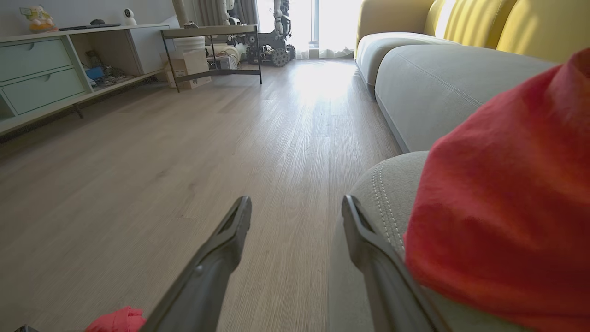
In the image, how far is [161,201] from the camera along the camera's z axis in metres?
0.763

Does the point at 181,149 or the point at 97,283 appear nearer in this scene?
the point at 97,283

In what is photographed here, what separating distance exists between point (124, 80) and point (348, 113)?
158.9 cm

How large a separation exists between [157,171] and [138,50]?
132.3 centimetres

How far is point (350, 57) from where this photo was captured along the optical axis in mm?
3229

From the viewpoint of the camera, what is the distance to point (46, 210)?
747 mm

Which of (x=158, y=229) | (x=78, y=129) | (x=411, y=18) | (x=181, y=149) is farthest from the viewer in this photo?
(x=411, y=18)

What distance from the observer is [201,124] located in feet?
4.360

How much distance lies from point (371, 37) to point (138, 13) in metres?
2.147

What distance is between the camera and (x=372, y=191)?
0.264 metres

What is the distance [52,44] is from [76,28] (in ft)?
1.186

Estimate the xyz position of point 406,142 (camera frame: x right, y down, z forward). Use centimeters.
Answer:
(39.7, -8.3, 80.8)

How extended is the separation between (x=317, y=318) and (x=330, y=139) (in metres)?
0.795

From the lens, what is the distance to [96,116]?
153.4cm

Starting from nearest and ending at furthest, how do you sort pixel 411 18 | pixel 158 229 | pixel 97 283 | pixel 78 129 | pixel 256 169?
pixel 97 283 → pixel 158 229 → pixel 256 169 → pixel 78 129 → pixel 411 18

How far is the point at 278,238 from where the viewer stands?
2.013 feet

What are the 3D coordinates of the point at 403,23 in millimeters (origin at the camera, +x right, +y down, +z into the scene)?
(1039, -1349, 2145)

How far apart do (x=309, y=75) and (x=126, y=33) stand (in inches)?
60.55

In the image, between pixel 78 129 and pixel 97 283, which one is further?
pixel 78 129

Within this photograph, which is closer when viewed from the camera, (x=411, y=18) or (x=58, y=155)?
(x=58, y=155)

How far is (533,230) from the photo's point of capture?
0.361ft

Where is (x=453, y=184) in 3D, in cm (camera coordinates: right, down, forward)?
(10.4, 1.2, 14.8)

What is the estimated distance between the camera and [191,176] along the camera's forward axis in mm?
883
